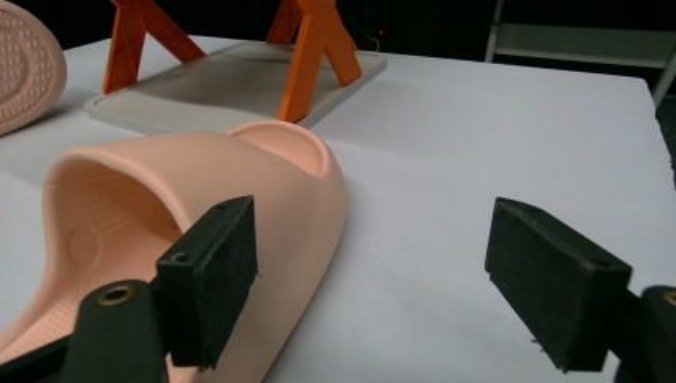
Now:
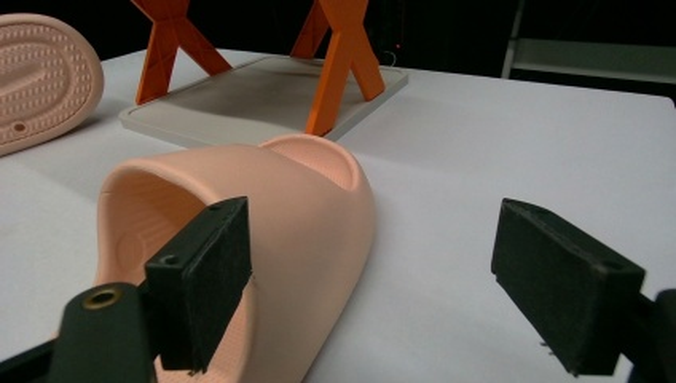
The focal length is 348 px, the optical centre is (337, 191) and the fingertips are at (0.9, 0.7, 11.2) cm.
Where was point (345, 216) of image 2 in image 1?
[313, 202]
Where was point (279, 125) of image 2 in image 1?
[253, 112]
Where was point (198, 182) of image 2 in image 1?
[146, 170]
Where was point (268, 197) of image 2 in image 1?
[227, 185]
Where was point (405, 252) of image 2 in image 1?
[379, 238]
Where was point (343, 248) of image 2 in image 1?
[311, 235]
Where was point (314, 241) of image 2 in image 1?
[278, 229]
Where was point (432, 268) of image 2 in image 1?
[407, 254]
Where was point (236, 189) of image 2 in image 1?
[191, 177]
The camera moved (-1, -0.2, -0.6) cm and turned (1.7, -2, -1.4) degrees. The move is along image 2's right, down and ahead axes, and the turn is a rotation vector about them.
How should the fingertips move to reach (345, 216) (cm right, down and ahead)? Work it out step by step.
Match in image 1: (313, 202)
Lens distortion: small
Corrected for the turn = (313, 202) rotated by (-1.7, 2, 1.4) degrees = (325, 212)
Parallax in x = 325 - 345 = -20 px
Pixels from centre = 325 - 337 = -12 px
Depth = (focal length * move right - pixels from centre * move ahead) / parallax = (348 * (-1) - (-12) * (-0.6)) / (-20) = (-348 - 7.2) / (-20) = -355.2 / (-20) = 17.8 cm
Right of the camera = (x - centre x) * depth / focal length = (345 - 337) * 17.8 / 348 = 0.4 cm
Down from the camera = (y - centre y) * depth / focal length = (216 - 191) * 17.8 / 348 = 1.3 cm
Offset = (right, down, depth) - fingertips = (0.4, 1.3, 17.8) - (0.9, 0.7, 11.2) = (-0.5, 0.6, 6.6) cm
Between the fingers? no
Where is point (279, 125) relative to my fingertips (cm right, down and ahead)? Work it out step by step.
Match in image 1: (253, 112)
Lens distortion: small, but the point shifts too little to triangulate reliably
Depth: about 32.7 cm
Right of the camera = (x - centre x) * depth / focal length = (279 - 337) * 32.7 / 348 = -5.5 cm
Down from the camera = (y - centre y) * depth / focal length = (125 - 191) * 32.7 / 348 = -6.2 cm
Offset = (right, down, depth) - fingertips = (-5.5, -6.2, 32.7) - (0.9, 0.7, 11.2) = (-6.4, -6.9, 21.5) cm
Between the fingers? no
